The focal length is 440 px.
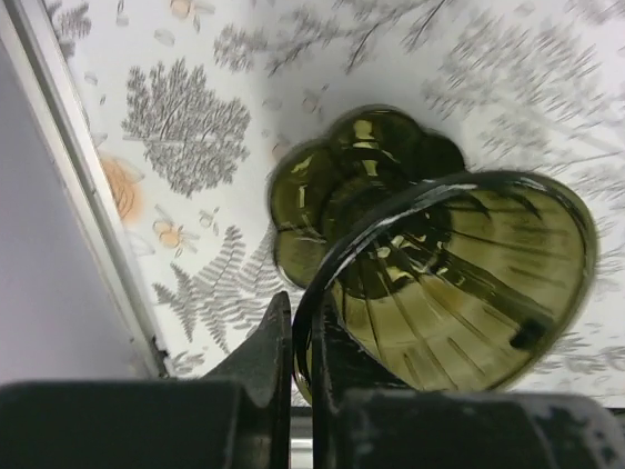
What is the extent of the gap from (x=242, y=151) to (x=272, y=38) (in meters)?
0.052

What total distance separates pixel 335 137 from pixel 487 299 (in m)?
0.095

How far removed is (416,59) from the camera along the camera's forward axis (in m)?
0.180

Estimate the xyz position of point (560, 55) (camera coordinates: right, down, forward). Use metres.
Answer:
(0.100, -0.072, 0.176)

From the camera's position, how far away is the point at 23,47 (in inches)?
7.75

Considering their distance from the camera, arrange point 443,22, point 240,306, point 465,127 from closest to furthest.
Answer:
point 443,22 → point 465,127 → point 240,306

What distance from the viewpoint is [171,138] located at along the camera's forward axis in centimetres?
20.5

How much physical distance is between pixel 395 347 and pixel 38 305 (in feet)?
0.646

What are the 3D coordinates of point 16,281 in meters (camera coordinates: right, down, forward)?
(-0.155, 0.025, 0.224)

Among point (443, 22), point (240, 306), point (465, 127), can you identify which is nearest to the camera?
point (443, 22)

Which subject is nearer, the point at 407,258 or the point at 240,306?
the point at 407,258

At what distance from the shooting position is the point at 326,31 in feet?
0.580

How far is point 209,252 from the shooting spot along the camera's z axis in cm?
24.0

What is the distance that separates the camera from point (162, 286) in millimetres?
255

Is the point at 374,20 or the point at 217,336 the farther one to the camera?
the point at 217,336

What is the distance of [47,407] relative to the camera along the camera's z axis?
3.2cm

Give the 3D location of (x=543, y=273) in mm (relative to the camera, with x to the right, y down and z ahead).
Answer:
(87, 15, 163)

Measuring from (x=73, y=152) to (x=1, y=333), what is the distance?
0.099 metres

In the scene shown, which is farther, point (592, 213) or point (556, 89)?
point (592, 213)

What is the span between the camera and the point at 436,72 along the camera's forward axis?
182 mm

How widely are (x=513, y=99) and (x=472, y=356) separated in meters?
0.109

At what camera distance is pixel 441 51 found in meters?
0.178

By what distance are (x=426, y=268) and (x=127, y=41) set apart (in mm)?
161
